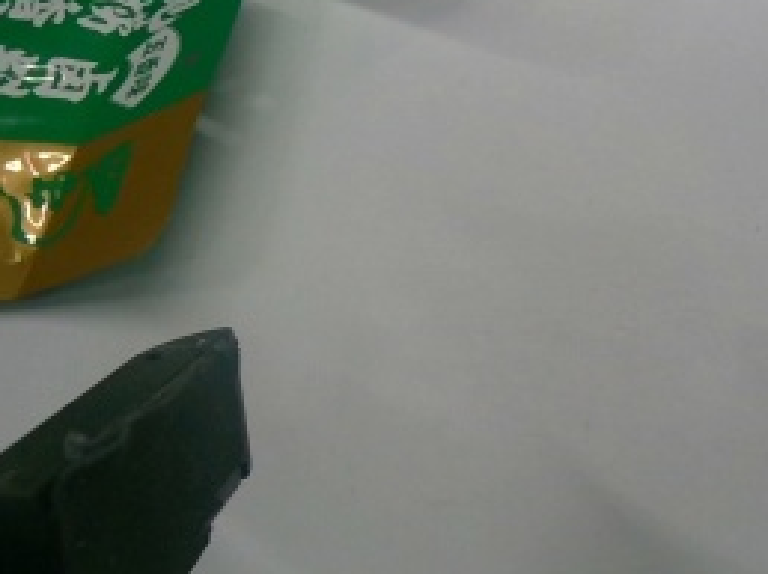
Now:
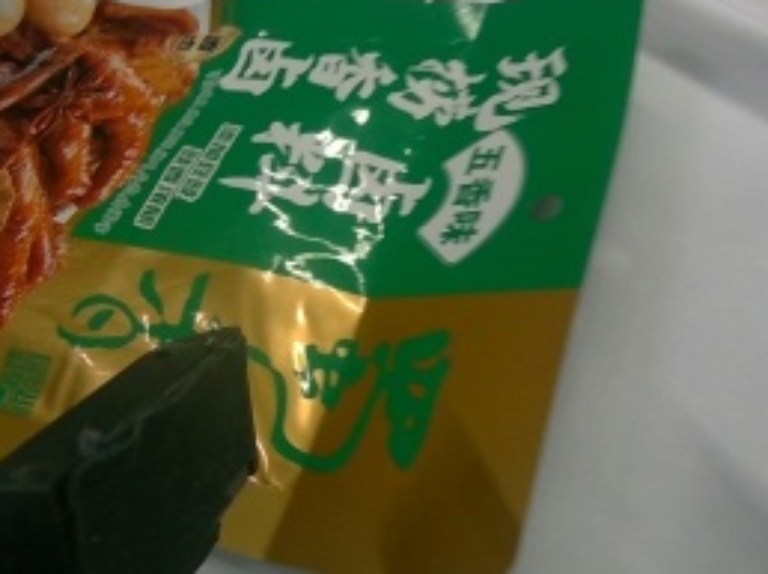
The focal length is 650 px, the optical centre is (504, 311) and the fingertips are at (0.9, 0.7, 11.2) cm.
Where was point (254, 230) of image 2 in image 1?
out of view
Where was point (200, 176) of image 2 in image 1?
out of view
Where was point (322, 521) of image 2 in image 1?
[54, 264]
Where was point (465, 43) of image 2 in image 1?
out of view
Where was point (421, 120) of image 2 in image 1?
[108, 34]
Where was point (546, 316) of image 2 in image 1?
[189, 111]
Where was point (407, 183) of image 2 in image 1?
[100, 74]
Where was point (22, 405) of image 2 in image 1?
out of view
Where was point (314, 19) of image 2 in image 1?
out of view
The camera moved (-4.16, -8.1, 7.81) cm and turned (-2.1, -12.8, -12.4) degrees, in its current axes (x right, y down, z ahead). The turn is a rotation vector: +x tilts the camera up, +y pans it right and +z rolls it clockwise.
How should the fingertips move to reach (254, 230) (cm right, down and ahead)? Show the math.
In image 1: out of view, so can't triangulate
Estimated depth ≈ 15.5 cm
Right of the camera = (x - centre x) · depth / focal length = (254 - 504) · 15.5 / 650 = -6.0 cm
Down from the camera = (y - centre y) · depth / focal length = (230 - 311) · 15.5 / 650 = -1.9 cm
From the fingertips = (right, down, depth) - fingertips = (-6.0, -1.9, 15.5) - (0.9, 0.7, 11.2) = (-6.9, -2.6, 4.3) cm
Would the fingertips close on that exact spot? no
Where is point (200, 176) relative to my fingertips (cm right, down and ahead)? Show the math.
In image 1: out of view, so can't triangulate
Estimated depth ≈ 16.4 cm
Right of the camera = (x - centre x) · depth / focal length = (200 - 504) · 16.4 / 650 = -7.7 cm
Down from the camera = (y - centre y) · depth / focal length = (176 - 311) · 16.4 / 650 = -3.4 cm
From the fingertips = (right, down, depth) - fingertips = (-7.7, -3.4, 16.4) - (0.9, 0.7, 11.2) = (-8.6, -4.1, 5.2) cm
Would the fingertips close on that exact spot? no
